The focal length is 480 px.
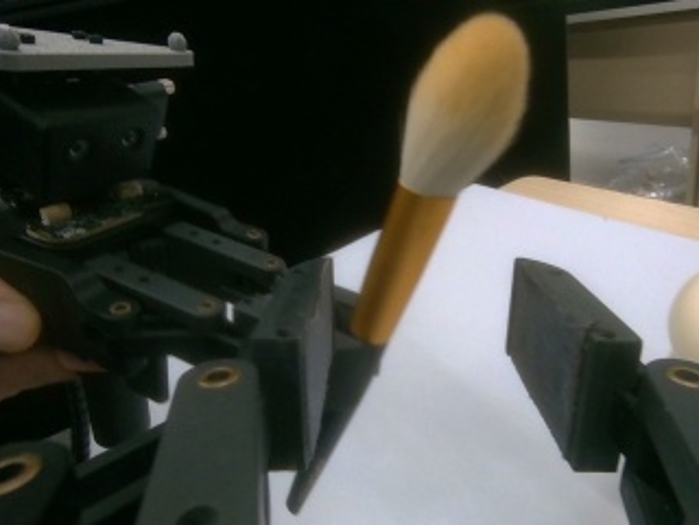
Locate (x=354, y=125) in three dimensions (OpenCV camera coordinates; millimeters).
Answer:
(14, -290, 1011)

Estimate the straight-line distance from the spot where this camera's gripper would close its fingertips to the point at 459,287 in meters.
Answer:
0.325

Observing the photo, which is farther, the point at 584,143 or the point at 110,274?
the point at 584,143

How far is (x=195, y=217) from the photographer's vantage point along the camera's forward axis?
7.19 inches

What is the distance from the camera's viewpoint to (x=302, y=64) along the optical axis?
3.065ft

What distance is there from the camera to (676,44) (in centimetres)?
143.1

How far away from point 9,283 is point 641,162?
2417mm

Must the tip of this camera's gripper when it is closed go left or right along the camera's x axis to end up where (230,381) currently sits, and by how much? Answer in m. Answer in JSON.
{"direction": "left", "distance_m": 0.033}

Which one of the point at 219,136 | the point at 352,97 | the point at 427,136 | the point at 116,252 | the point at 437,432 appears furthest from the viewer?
the point at 352,97

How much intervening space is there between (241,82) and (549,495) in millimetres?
846

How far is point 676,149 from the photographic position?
2.038 meters

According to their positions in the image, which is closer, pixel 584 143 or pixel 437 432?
pixel 437 432

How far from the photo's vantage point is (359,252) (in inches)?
21.13

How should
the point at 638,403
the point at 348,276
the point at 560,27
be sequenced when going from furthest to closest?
1. the point at 560,27
2. the point at 348,276
3. the point at 638,403

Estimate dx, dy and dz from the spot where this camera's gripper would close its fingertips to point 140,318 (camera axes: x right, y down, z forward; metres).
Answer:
(-0.073, 0.009, 0.022)

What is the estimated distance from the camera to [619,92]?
1655mm

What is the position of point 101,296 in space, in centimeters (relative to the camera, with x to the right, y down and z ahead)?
(-6.8, 0.9, 13.5)

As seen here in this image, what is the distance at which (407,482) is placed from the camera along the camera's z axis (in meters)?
0.270

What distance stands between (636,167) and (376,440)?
2.205m

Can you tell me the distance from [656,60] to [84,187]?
1.853m

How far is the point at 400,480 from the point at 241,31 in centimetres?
84.8

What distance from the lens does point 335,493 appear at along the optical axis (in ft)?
0.907

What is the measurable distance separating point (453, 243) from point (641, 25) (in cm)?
151.0

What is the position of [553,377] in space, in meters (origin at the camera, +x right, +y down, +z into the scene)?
(0.035, 0.019, 0.078)

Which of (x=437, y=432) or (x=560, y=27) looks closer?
(x=437, y=432)

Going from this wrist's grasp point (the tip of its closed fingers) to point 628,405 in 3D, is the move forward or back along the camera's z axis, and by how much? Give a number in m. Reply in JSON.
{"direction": "back", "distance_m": 0.045}

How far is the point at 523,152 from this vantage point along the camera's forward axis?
4.215 feet
